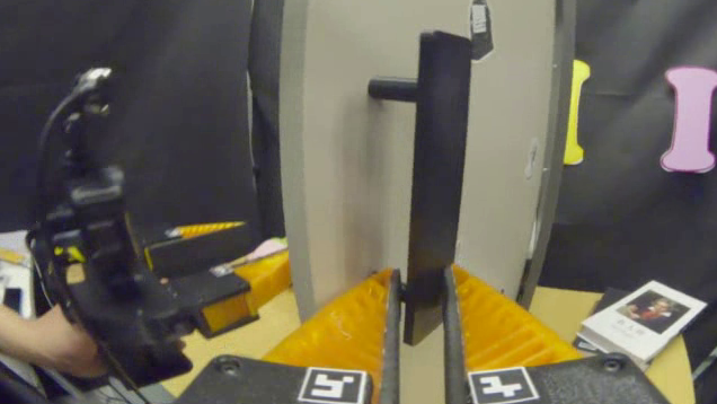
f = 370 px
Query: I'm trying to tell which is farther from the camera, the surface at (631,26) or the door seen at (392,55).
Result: The surface at (631,26)
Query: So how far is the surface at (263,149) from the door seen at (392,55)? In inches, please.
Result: 35.8 in
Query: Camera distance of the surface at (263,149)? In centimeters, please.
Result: 99.2 cm
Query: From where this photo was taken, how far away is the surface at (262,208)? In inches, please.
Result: 42.8 in
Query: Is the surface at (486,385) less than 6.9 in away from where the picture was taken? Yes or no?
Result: Yes
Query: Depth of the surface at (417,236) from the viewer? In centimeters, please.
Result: 12.6 cm
